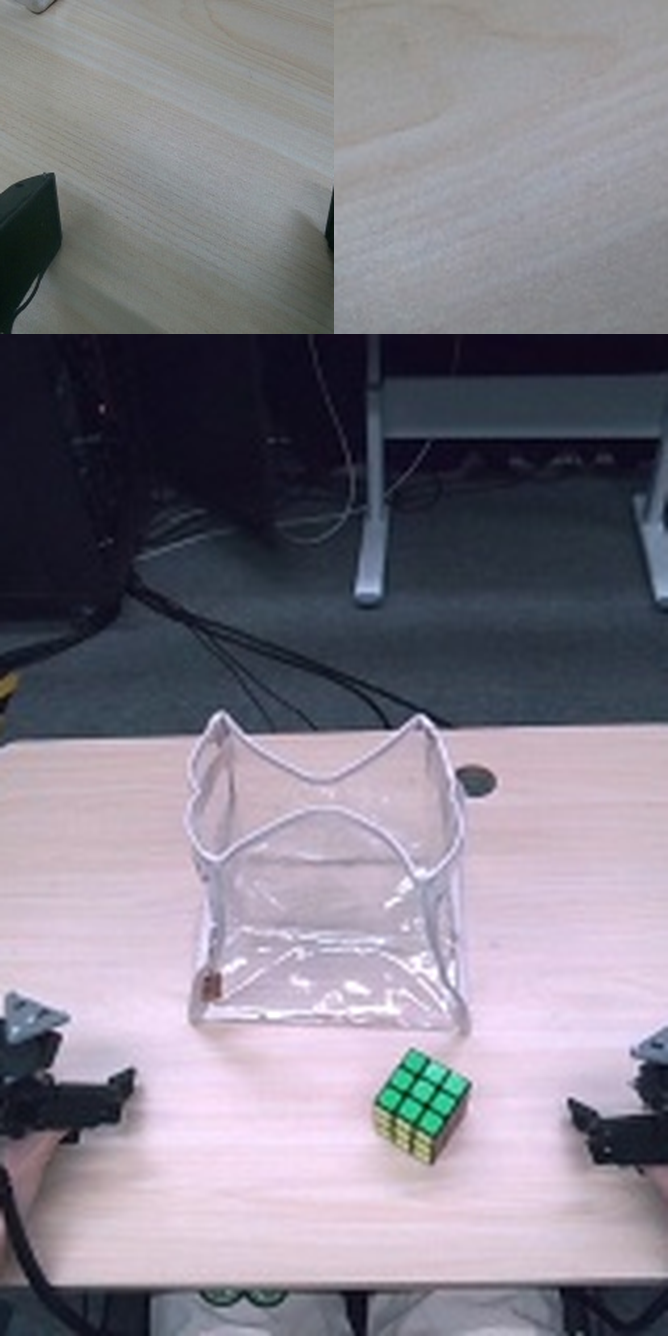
Judge whether the surface at column 355, row 171 lies more than 0.19 metres away from the camera. True or false?
Answer: false
Judge whether the surface at column 531, row 162 lies more than 0.05 metres away from the camera. True or false?
Answer: true
Judge whether the surface at column 386, row 226 lies more than 0.08 metres away from the camera. True or false?
Answer: true
Judge whether the surface at column 522, row 43 lies more than 0.28 metres away from the camera. True or false?
Answer: false
Judge whether the surface at column 576, row 78 lies more than 0.23 metres away from the camera. True or false?
Answer: false
